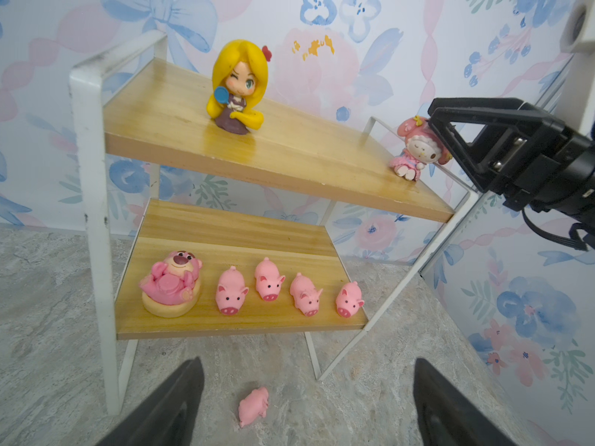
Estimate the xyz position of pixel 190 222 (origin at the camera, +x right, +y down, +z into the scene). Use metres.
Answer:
(-0.150, 0.000, 0.357)

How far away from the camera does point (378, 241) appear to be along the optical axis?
75.4 centimetres

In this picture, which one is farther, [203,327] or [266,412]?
[266,412]

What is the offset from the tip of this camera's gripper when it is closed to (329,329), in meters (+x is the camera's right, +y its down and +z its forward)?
(0.038, 0.075, 0.219)

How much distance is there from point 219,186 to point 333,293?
0.32m

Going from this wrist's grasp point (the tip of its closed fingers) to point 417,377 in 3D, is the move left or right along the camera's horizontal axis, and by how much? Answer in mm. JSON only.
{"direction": "right", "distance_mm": 39}

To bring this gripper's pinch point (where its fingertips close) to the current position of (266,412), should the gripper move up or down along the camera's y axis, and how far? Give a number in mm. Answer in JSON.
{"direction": "down", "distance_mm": 205}

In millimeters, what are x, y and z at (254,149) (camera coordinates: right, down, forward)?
(-31, -50, 183)

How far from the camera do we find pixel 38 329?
1.127 feet

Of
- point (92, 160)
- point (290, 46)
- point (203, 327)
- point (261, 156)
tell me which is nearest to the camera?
point (92, 160)

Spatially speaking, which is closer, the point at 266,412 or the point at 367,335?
the point at 266,412

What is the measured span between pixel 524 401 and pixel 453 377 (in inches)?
8.71

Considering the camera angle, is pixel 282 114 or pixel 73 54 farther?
pixel 73 54

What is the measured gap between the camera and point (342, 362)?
46.0cm

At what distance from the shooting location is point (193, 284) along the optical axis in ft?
0.84

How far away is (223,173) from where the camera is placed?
15.9cm

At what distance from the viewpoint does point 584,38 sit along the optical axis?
0.572 feet

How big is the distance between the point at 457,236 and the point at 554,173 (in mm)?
649

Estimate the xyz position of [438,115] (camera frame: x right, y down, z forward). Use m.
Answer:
(0.129, -0.091, 0.223)

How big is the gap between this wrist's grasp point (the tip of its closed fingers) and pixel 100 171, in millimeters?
140

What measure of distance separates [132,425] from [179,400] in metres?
0.01

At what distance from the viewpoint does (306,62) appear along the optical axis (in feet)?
1.43

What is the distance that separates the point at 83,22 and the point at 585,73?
1.778ft

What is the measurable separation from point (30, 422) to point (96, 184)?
12.49 inches

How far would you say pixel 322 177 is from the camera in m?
0.19

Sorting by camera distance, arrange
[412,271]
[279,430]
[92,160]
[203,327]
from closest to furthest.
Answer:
[92,160]
[203,327]
[412,271]
[279,430]

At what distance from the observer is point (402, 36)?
45.0 cm
